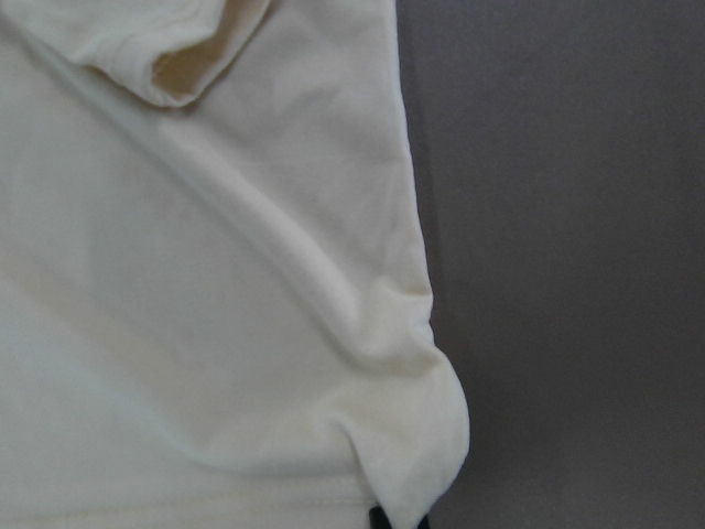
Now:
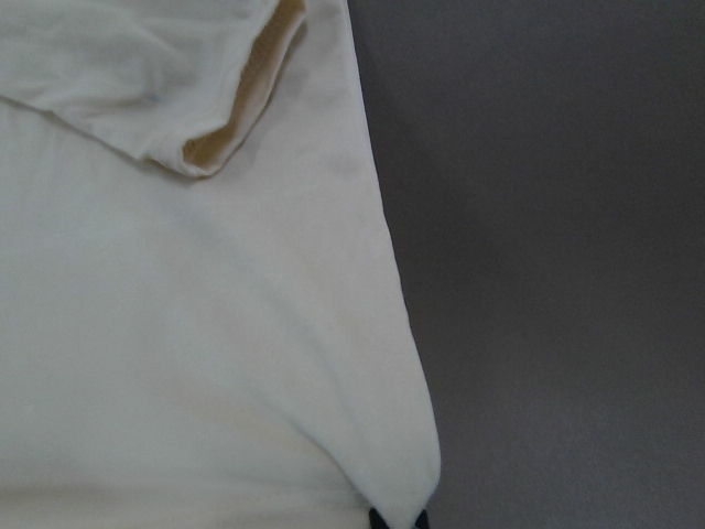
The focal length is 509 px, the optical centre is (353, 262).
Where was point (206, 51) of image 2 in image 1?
out of view
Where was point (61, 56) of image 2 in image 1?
out of view
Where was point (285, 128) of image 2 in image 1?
[290, 55]
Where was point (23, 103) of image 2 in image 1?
out of view
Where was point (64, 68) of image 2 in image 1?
out of view
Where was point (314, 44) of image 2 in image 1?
out of view
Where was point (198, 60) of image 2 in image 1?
out of view
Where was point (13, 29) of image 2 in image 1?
out of view
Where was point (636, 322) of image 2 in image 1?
out of view
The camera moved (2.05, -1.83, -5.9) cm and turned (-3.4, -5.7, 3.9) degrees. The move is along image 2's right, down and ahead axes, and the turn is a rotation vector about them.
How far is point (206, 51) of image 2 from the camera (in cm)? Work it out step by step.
In image 1: out of view, so can't triangulate
Depth ≈ 22.1 cm
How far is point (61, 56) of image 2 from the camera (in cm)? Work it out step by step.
In image 1: out of view, so can't triangulate
Depth ≈ 22.9 cm
